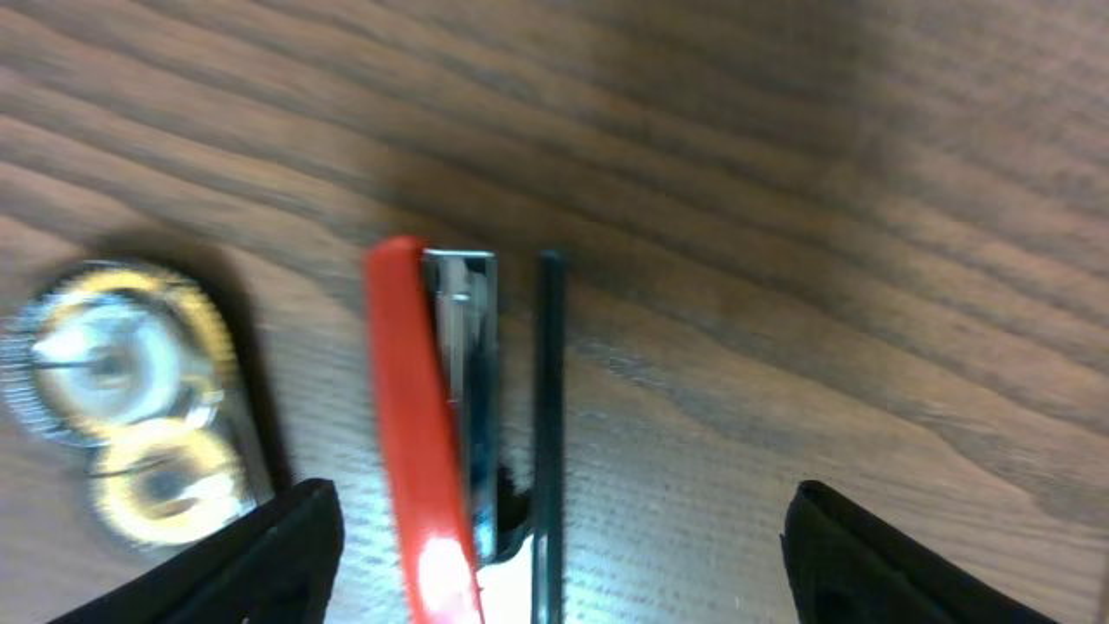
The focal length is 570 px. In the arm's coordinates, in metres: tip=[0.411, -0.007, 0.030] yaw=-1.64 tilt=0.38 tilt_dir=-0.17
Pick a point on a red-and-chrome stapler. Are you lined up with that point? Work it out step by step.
Red-and-chrome stapler: pixel (479, 548)
Going straight down, the gripper lands at: (547, 439)
Gap right in the picture ≈ -0.016 m
Gap up in the picture ≈ -0.019 m
Picture right, in the arm's axes = (cos(yaw), sin(yaw)) = (cos(-1.64), sin(-1.64)) = (-0.069, -0.998)
Picture up, in the arm's axes = (-sin(yaw), cos(yaw)) = (0.998, -0.069)
Move = gap right × picture right + gap up × picture up = -0.016 × (-0.069, -0.998) + (-0.019) × (0.998, -0.069) = (-0.018, 0.017) m
Goal = tip + move = (0.411, -0.007) + (-0.018, 0.017) = (0.393, 0.010) m
Length of the move = √((-0.018)² + 0.017²) = 0.025 m
Lined up (within 0.02 m)? 0.025 ≥ 0.02, so no
